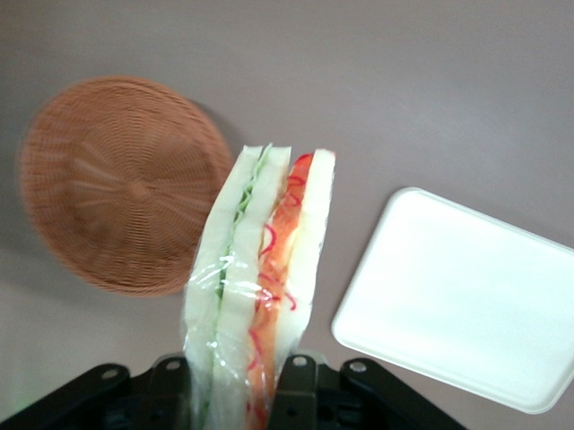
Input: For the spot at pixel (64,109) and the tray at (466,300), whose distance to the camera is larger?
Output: tray at (466,300)
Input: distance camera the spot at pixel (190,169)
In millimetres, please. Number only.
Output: 487
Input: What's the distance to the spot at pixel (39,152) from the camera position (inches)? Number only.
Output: 18.0
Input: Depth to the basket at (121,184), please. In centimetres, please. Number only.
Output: 49.9
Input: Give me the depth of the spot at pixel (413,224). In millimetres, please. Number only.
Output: 500
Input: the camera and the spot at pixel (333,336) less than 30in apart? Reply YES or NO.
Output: YES
